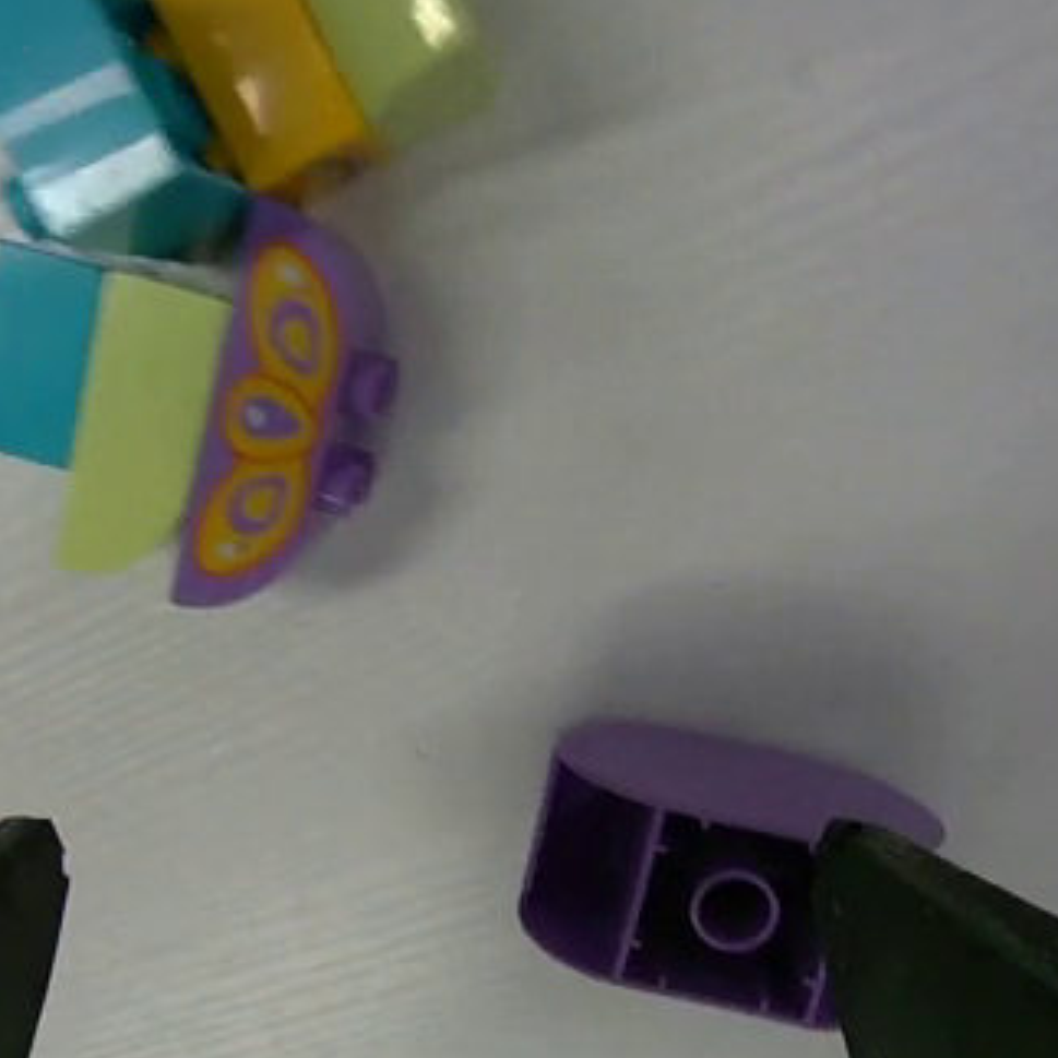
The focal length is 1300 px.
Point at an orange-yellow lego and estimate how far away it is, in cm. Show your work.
Pixel: (234, 18)
Endpoints: (203, 102), (323, 40)
Size in the image = √((323 - 203)² + (102 - 40)²) = 135 px
Actual size ≈ 1.9 cm
Distance = focal length · actual size / size in the image = 1300 · 1.9 / 135 = 18.3 cm
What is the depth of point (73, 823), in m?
0.248
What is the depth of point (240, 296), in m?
0.188
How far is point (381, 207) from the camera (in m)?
0.213
